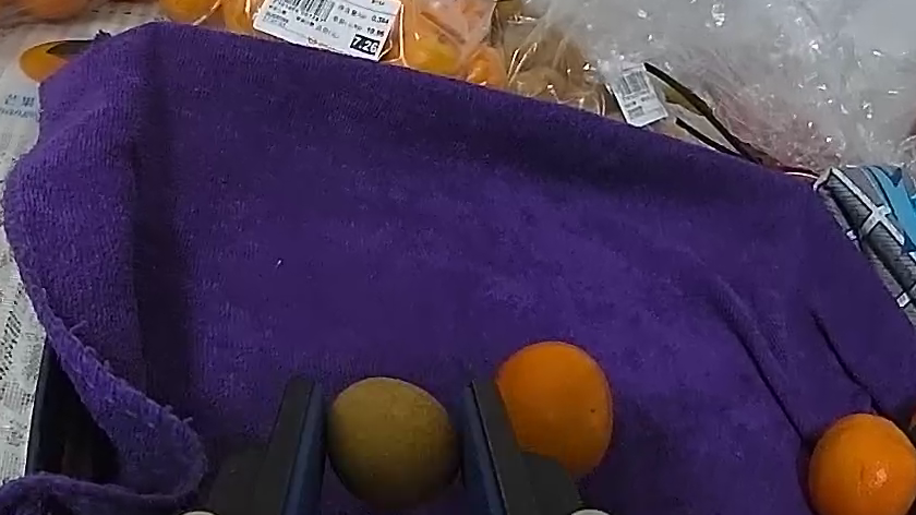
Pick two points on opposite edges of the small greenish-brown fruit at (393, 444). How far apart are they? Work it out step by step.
Physical span ≈ 2.4 cm
Endpoints: (365, 379), (418, 502)
Span in the image = sqrt((418 - 365)^2 + (502 - 379)^2) = 134 px
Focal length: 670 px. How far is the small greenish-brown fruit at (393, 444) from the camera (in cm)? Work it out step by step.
Depth = focal length * physical span / span in the image = 670 * 2.4 / 134 = 12.0 cm
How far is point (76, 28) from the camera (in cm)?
25.9
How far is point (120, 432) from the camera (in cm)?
10.5
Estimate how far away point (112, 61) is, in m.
0.18
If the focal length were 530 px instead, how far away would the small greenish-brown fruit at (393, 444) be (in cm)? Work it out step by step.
Depth = focal length * physical span / span in the image = 530 * 2.4 / 134 = 9.5 cm
